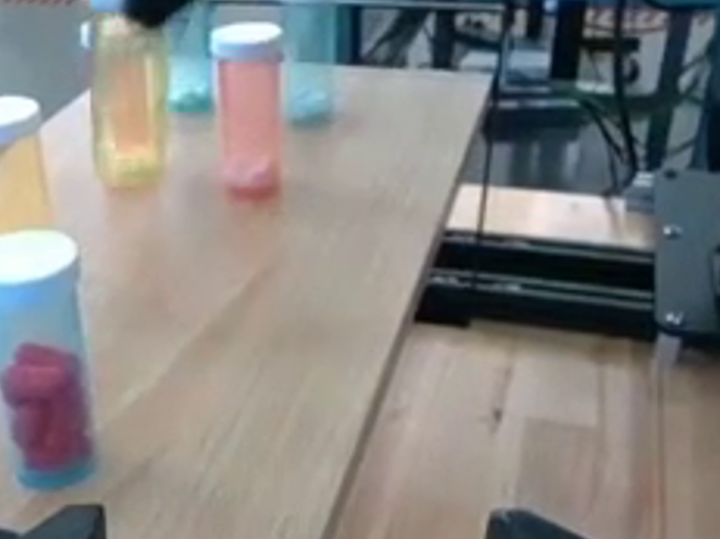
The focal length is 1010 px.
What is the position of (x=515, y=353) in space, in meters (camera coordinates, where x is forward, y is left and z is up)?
(0.557, -0.082, -0.046)

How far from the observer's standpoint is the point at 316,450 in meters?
0.26

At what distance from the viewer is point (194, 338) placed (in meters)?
0.30

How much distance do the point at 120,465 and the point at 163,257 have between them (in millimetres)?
115

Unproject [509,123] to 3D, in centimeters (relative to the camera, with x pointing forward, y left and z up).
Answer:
(253.0, -34.4, 34.1)

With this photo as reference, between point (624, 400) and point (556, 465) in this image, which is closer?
point (556, 465)

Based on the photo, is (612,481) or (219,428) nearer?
(219,428)

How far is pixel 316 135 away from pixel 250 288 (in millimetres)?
135

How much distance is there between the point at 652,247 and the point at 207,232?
36.5 centimetres

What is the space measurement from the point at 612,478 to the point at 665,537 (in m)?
0.04

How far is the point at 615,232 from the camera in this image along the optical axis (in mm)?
668

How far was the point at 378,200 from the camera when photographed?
0.39 meters

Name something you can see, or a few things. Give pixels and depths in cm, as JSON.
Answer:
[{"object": "amber bottle", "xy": [126, 101], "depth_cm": 39.9}]

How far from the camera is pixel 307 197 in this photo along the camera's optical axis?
15.44 inches

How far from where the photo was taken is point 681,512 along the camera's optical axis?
17.72 inches

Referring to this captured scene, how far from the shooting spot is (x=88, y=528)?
92mm

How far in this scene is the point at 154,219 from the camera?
375 millimetres

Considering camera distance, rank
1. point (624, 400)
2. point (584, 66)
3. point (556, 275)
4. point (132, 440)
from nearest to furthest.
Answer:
point (132, 440) → point (624, 400) → point (556, 275) → point (584, 66)
